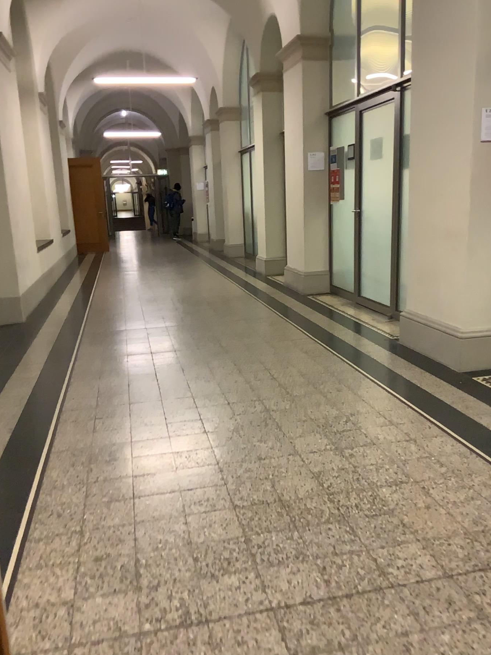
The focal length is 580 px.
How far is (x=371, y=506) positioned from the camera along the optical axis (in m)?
2.32

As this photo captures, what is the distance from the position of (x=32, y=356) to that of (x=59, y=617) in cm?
331

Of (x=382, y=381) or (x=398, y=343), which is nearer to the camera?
(x=382, y=381)

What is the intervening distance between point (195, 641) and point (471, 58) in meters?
3.56

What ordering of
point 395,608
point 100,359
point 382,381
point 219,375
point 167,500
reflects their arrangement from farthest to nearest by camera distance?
1. point 100,359
2. point 219,375
3. point 382,381
4. point 167,500
5. point 395,608

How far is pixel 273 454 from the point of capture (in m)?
2.83

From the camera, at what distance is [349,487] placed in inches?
97.4

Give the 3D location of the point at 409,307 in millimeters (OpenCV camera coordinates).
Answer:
(1356, -161, 4752)

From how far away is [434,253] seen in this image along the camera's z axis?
4.23 m

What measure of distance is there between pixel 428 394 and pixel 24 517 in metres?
2.38

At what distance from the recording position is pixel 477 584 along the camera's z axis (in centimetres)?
184

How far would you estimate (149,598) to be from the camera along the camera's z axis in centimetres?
183

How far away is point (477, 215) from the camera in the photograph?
12.1ft

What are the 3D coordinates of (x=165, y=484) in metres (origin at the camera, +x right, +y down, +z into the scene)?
(-0.36, 0.70, 2.56)

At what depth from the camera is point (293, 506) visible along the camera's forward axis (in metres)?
2.35

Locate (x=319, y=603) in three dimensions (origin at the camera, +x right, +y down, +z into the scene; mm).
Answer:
(230, 851, 1781)

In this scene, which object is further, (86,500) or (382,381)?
(382,381)

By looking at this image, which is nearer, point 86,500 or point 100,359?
point 86,500

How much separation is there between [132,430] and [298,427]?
0.91m

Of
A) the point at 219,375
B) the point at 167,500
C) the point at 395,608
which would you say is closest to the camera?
the point at 395,608

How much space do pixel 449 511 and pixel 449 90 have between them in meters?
2.83

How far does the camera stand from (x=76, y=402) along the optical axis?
3648 millimetres

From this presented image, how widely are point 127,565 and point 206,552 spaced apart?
0.28m
